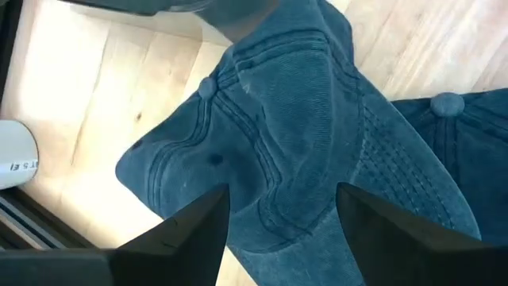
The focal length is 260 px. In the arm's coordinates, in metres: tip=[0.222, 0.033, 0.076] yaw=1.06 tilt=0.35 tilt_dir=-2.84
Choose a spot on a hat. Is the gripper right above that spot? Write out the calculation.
Hat: at (286, 128)
Where the gripper would land: (289, 175)
Gap right in the image ≈ -0.002 m
Gap up in the image ≈ 0.024 m
Image right, in the arm's axes = (cos(yaw), sin(yaw)) = (cos(1.06), sin(1.06)) = (0.489, 0.872)
Image up, in the arm's axes = (-sin(yaw), cos(yaw)) = (-0.872, 0.489)
Move = gap right · image right + gap up · image up = -0.002 · (0.489, 0.872) + 0.024 · (-0.872, 0.489) = (-0.022, 0.010) m
Target = tip + move = (0.222, 0.033) + (-0.022, 0.010) = (0.200, 0.043) m
Distance to move = √((-0.022)² + 0.010²) = 0.024 m
Lined up (within 0.02 m)? 0.024 ≥ 0.02, so no
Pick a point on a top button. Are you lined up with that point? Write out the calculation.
Top button: at (447, 103)
Where the gripper would land: (289, 175)
Gap right in the image ≈ 0.090 m
Gap up in the image ≈ 0.039 m
Image right, in the arm's axes = (cos(yaw), sin(yaw)) = (cos(1.06), sin(1.06)) = (0.489, 0.872)
Image up, in the arm's axes = (-sin(yaw), cos(yaw)) = (-0.872, 0.489)
Move = gap right · image right + gap up · image up = 0.090 · (0.489, 0.872) + 0.039 · (-0.872, 0.489) = (0.010, 0.098) m
Target = tip + move = (0.222, 0.033) + (0.010, 0.098) = (0.232, 0.131) m
Distance to move = √(0.010² + 0.098²) = 0.099 m
Lined up (within 0.02 m)? 0.099 ≥ 0.02, so no
